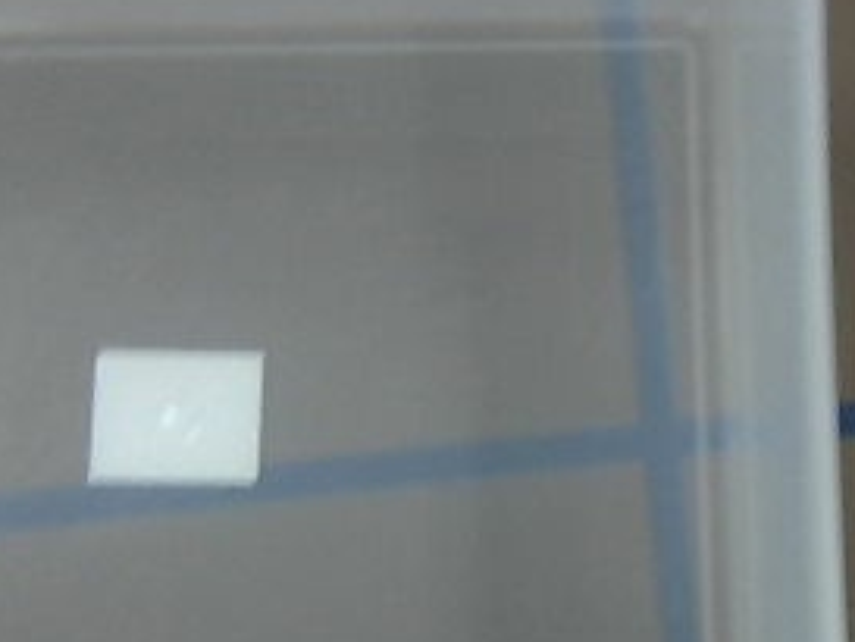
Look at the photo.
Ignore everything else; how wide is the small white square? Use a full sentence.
The small white square is roughly 0.05 m across.
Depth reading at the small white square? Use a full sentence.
The image puts the small white square at a depth of 0.40 m.
